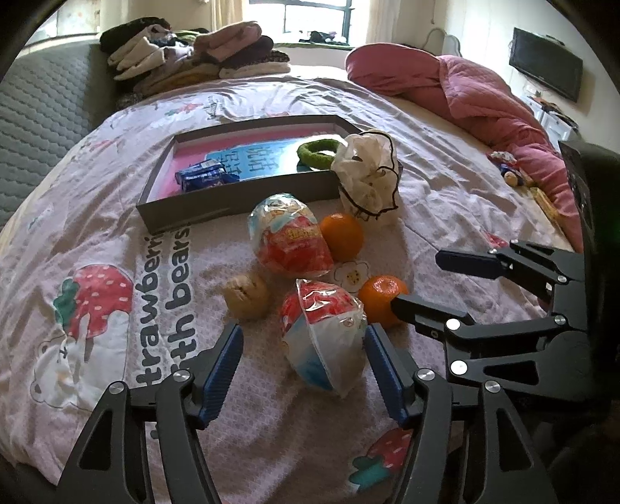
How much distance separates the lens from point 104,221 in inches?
8.98

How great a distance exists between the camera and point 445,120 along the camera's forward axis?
61.1cm

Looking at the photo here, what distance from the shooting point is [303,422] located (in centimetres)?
12.2

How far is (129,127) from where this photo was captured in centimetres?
45.5

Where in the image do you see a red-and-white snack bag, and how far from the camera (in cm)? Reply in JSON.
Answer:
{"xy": [325, 340], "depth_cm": 11.3}

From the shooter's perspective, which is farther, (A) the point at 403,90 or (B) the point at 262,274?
(A) the point at 403,90

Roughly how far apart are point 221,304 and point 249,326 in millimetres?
30

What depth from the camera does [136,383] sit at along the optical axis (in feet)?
0.414

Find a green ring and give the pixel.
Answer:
(317,153)

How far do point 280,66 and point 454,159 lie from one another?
3.726 ft

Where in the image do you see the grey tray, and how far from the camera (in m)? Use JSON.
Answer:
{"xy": [232, 205], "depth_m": 0.230}

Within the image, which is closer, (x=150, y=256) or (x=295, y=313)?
(x=295, y=313)

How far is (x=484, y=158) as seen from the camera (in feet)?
1.417

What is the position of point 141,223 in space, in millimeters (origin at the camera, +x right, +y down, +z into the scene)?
(-192, -50, 229)

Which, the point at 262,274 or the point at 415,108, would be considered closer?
the point at 262,274

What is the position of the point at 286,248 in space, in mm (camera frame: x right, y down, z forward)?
(-13, -11, 156)

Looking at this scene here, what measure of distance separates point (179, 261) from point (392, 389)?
19.2 centimetres

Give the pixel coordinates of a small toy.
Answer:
(511, 170)

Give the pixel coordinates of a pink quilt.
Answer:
[484, 100]

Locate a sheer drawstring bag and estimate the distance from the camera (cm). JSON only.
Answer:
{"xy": [365, 182], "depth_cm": 19.2}

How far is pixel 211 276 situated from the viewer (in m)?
0.185

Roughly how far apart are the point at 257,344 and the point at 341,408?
0.230 ft

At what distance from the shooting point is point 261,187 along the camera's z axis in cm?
22.5
